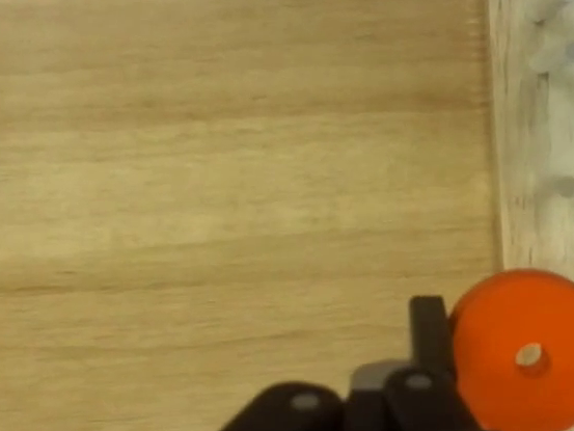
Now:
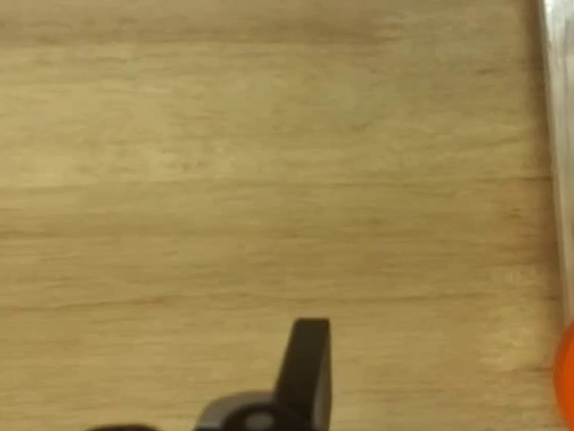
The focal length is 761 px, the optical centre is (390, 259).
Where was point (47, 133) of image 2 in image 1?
[193, 197]
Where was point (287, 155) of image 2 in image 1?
[401, 206]
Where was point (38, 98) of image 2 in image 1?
[185, 167]
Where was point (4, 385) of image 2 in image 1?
[164, 412]
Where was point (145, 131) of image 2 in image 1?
[279, 191]
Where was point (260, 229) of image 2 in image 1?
[379, 269]
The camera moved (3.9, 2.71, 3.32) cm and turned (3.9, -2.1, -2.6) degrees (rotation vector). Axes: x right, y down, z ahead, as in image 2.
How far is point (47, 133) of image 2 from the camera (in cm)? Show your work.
Match in image 1: (193, 197)
Lens distortion: small
Corrected for the turn = (193, 197) rotated by (-3.9, 2.1, 2.6) degrees = (225, 241)
Parallax in x = 225 − 47 = 178 px
Pixels from centre = 225 − 390 = -165 px
Depth = (focal length × move right − pixels from centre × move ahead) ÷ parallax = (761 × 3.9 − (-165) × 3.32) ÷ 178 = (2967.9 − (-547.8)) ÷ 178 = 3515.7 ÷ 178 = 19.8 cm
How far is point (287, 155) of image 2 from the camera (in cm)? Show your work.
Match in image 1: (401, 206)
Lens distortion: small
Corrected for the turn = (401, 206) rotated by (-3.9, 2.1, 2.6) degrees = (430, 259)
Parallax in x = 430 − 287 = 143 px
Pixels from centre = 430 − 390 = 40 px
Depth = (focal length × move right − pixels from centre × move ahead) ÷ parallax = (761 × 3.9 − 40 × 3.32) ÷ 143 = (2967.9 − 132.8) ÷ 143 = 2835.1 ÷ 143 = 19.8 cm
